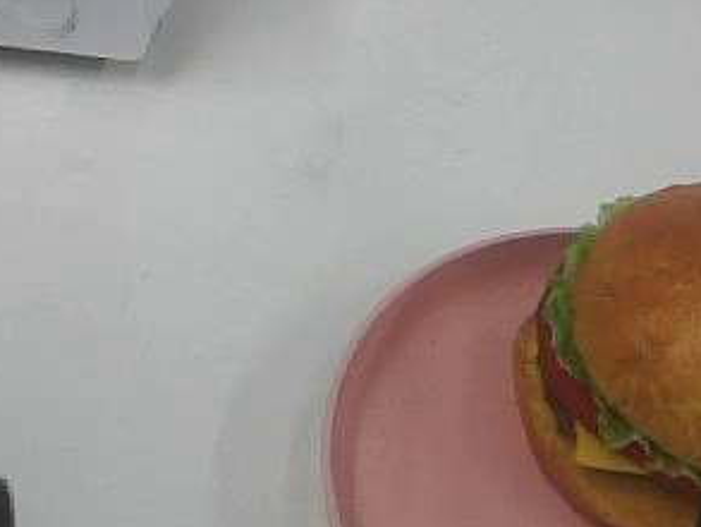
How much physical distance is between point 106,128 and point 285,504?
0.201 metres

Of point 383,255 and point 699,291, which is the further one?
point 383,255

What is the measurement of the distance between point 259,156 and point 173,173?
3.6 centimetres

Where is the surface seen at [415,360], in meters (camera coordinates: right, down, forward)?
(0.022, 0.034, 0.414)

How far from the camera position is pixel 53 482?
393 millimetres

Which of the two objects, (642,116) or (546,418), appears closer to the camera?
(546,418)

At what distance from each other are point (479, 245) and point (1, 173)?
0.662 feet

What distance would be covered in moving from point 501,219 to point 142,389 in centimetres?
15.9

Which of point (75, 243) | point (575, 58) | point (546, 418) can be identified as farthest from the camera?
point (575, 58)

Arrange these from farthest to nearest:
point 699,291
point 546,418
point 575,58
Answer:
point 575,58, point 546,418, point 699,291

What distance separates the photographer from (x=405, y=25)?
0.565m

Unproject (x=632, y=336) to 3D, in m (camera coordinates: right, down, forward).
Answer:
(0.077, 0.020, 0.327)

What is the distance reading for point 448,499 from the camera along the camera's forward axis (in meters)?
0.384

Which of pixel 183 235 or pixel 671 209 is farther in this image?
pixel 183 235

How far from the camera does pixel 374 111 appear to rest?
0.523 m

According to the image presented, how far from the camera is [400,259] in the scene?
0.464m

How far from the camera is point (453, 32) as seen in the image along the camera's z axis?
1.844ft

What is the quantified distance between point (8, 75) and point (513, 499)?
299 mm

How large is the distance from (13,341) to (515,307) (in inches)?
7.13

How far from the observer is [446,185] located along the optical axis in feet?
1.614

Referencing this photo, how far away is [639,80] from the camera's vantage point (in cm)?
54.3

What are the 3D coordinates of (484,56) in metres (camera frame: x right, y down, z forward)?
(0.062, -0.096, 0.551)

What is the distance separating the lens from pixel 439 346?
0.419 metres
